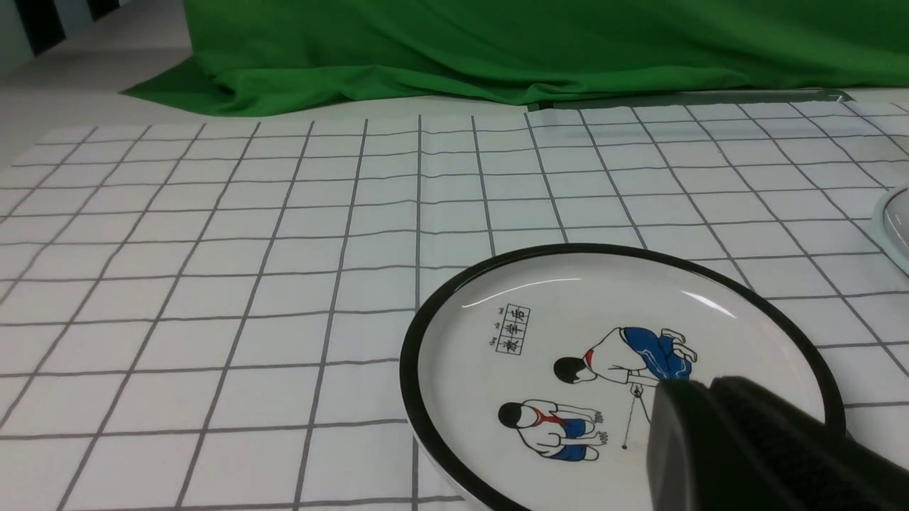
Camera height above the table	22 centimeters
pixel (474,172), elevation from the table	0 centimeters
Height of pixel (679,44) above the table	4 centimeters
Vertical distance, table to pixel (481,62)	3 centimeters
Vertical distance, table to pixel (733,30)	5 centimeters
